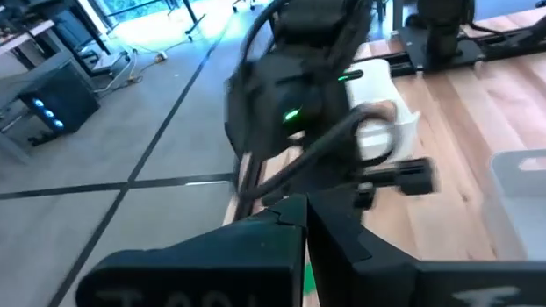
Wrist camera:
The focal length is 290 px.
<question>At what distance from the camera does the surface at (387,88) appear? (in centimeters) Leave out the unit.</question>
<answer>50.3</answer>
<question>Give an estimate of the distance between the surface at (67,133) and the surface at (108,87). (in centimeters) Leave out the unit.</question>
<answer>78.4</answer>
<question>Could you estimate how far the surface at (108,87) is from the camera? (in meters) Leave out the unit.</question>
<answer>3.393</answer>
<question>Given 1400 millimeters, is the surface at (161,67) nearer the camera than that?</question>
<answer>nope</answer>
